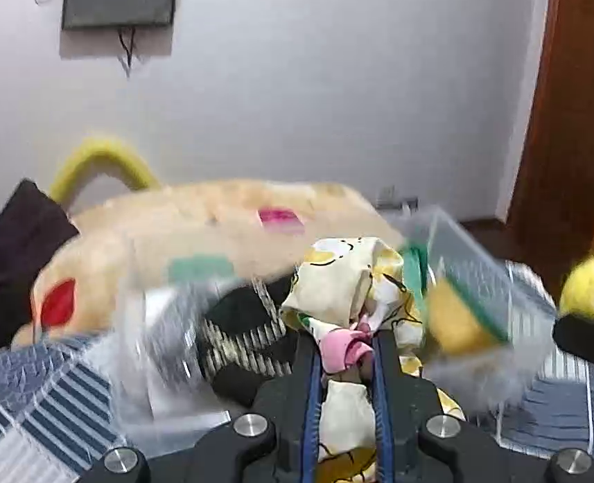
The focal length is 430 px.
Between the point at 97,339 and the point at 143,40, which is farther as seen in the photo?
the point at 143,40

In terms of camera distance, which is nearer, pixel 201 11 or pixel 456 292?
pixel 456 292

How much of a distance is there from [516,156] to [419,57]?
2.915 feet

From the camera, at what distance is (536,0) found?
1.808 meters

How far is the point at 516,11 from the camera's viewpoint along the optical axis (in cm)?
180.8

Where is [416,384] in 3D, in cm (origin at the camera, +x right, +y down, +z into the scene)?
(2.7, 3.3, 9.0)

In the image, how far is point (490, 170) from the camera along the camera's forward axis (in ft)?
7.293

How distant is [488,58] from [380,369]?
2237mm

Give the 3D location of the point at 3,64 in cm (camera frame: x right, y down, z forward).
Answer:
(-104.6, -60.0, 113.3)

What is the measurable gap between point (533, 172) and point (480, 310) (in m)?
2.227

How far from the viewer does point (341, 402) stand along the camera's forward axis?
9.5 cm

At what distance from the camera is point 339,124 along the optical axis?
1.757m

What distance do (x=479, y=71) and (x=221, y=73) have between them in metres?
1.288

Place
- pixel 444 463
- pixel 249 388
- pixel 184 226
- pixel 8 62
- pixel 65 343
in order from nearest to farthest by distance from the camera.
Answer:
pixel 444 463 → pixel 249 388 → pixel 65 343 → pixel 184 226 → pixel 8 62

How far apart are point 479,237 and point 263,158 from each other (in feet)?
4.407

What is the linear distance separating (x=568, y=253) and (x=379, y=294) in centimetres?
225.5

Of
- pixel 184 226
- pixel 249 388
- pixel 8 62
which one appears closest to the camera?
pixel 249 388

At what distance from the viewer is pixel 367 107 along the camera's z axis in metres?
1.766

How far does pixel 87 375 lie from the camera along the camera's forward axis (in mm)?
269

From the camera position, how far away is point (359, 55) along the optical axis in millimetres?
1639

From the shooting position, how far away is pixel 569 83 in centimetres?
174.7

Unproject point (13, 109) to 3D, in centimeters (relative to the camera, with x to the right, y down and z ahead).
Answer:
(-102.4, -45.3, 121.9)

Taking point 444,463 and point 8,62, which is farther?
point 8,62
